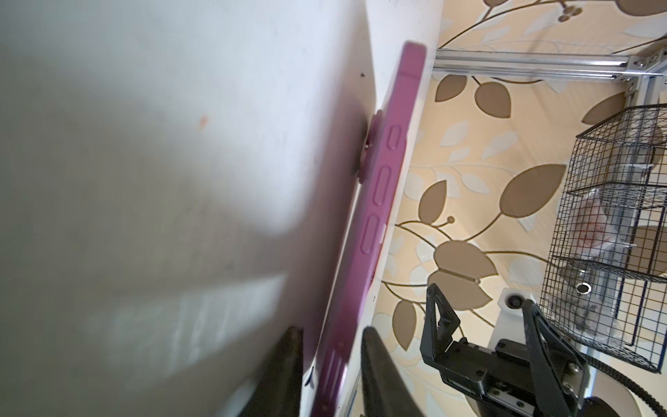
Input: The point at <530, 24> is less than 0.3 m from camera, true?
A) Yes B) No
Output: B
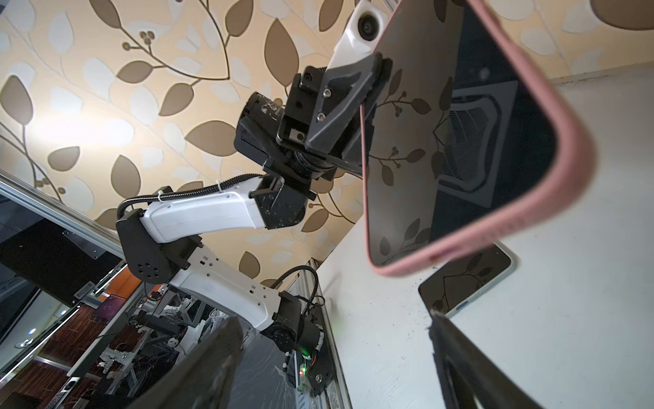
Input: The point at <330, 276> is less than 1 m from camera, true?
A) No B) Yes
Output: B
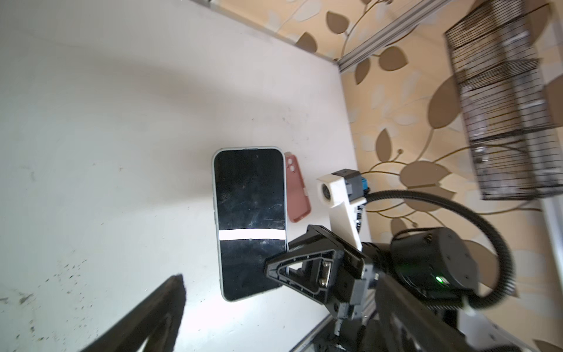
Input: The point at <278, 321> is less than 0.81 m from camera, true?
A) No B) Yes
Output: B
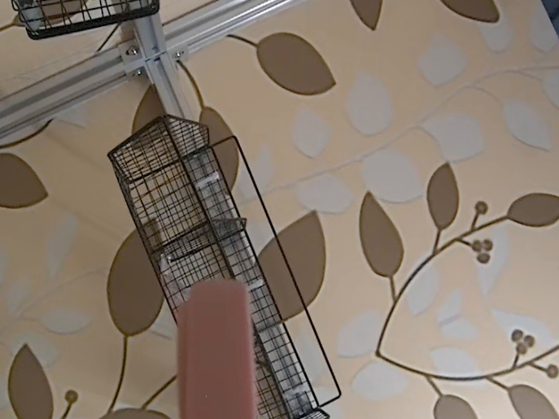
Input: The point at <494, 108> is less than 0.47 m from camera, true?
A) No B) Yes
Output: A
